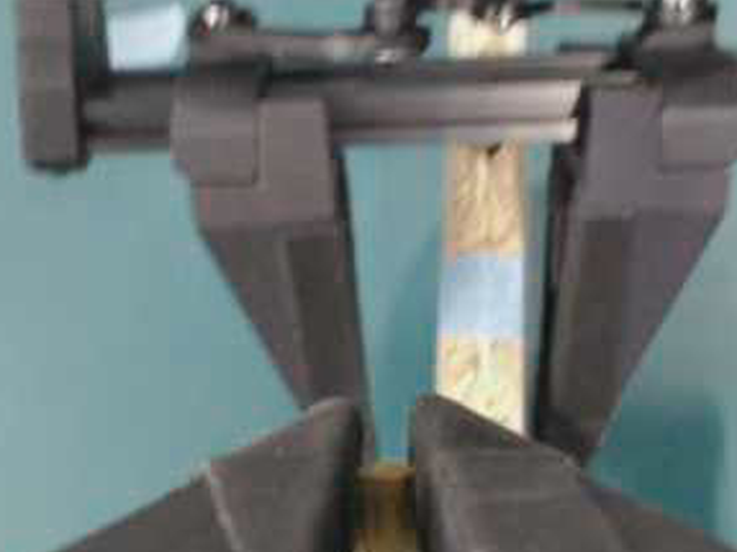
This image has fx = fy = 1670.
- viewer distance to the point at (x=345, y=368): 29.1 cm.
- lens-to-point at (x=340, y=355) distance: 29.0 cm.
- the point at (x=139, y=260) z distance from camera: 42.7 cm.
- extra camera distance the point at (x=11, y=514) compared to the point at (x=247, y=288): 10.2 cm.
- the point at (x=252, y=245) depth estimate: 28.2 cm.
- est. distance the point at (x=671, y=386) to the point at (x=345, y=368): 11.9 cm.
